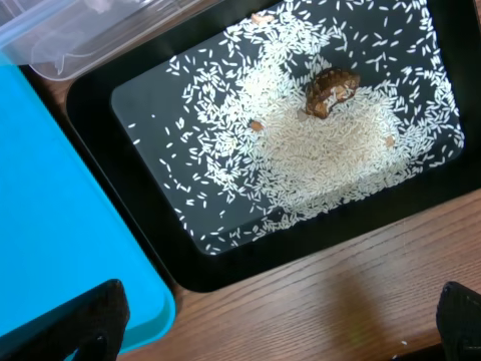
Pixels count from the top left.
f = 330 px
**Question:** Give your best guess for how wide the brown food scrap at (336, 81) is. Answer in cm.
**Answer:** That'd be about 2.6cm.

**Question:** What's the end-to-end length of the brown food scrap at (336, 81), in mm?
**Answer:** About 41mm, I think.

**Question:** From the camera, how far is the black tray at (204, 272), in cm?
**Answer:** That's 28.8cm.

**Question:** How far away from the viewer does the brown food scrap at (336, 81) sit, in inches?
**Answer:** It's 9.0in away.

